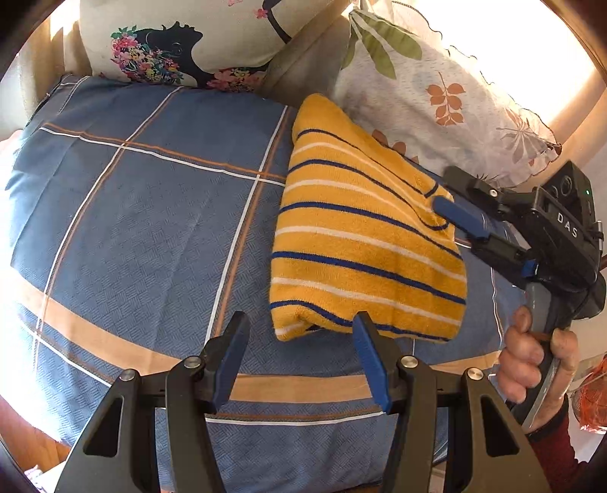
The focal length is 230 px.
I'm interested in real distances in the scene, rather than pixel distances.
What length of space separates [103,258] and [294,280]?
0.561 feet

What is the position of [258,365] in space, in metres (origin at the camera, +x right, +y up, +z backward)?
(-0.033, -0.089, -0.167)

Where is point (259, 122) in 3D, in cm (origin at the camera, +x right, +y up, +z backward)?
(-5.3, 16.9, -26.7)

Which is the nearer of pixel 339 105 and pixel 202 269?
pixel 202 269

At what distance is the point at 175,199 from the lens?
0.195m

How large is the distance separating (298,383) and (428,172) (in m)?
0.402

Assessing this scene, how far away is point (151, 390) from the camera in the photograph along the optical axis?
0.061 meters

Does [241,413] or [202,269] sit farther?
[202,269]

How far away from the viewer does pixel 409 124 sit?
11.70 inches

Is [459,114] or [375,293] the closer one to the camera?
[375,293]

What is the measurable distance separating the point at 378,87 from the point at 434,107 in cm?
8.6

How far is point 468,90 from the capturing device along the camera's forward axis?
20.4 cm

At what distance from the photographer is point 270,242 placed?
0.210 metres

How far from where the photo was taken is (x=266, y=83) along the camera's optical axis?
309 millimetres

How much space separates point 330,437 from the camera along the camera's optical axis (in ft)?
0.516

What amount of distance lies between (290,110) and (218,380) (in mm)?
340

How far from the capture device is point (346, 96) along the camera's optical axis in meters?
0.299
